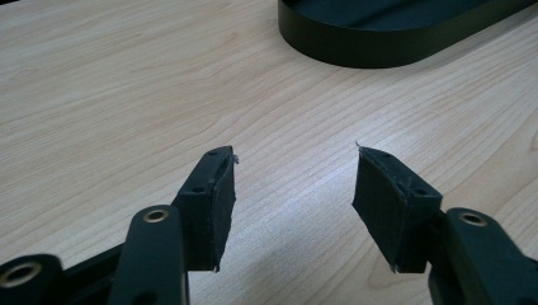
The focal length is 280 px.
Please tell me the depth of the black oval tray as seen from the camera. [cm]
19.4 centimeters
